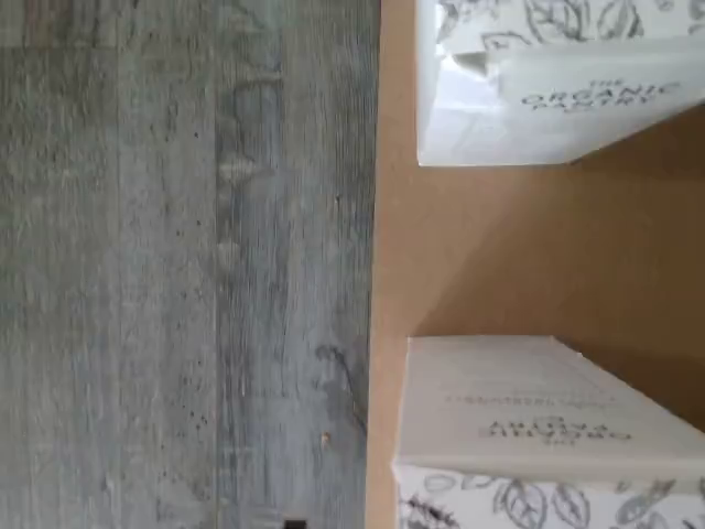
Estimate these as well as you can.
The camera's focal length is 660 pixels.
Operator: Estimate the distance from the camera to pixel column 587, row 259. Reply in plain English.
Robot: In camera coordinates, pixel column 587, row 259 has a depth of 29.2 cm.
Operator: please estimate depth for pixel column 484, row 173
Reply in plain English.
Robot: Looking through the camera, pixel column 484, row 173 is about 29.5 cm away.
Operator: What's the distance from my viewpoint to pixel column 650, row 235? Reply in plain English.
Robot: The photo places pixel column 650, row 235 at a depth of 28.8 cm.
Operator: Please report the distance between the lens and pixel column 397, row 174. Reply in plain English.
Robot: Along the camera's viewing axis, pixel column 397, row 174 is 30.0 cm out.
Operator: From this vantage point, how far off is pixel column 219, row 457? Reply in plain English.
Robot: Looking through the camera, pixel column 219, row 457 is about 38.4 cm away.
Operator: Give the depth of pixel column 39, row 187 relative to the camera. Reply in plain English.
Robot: The camera is separated from pixel column 39, row 187 by 37.9 cm.
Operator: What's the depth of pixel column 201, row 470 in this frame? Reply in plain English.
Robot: The z-distance from the camera to pixel column 201, row 470 is 38.5 cm.
